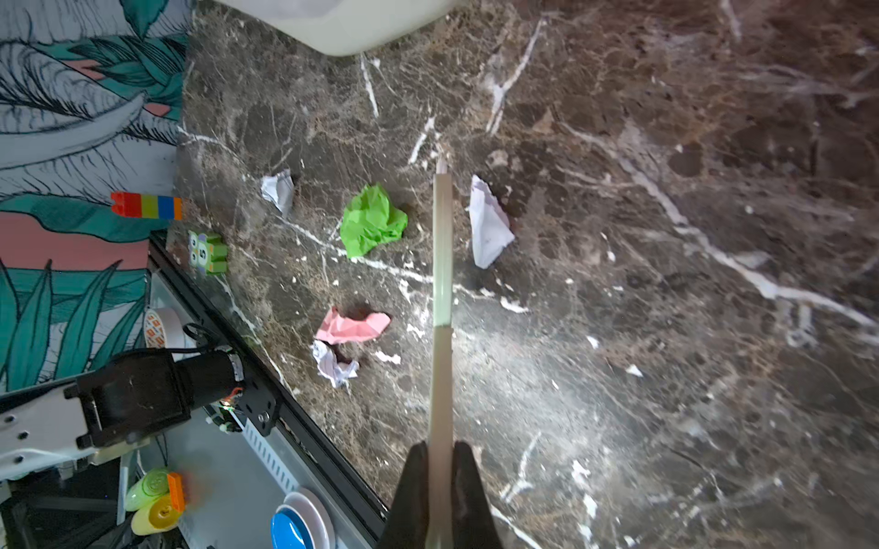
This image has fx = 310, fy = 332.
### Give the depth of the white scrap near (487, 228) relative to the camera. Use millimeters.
222mm, roughly.

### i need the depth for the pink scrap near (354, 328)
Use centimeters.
Somewhere near 29.9cm.

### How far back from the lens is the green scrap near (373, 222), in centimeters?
The depth is 26.0cm.

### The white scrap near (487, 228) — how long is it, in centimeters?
around 5.4cm

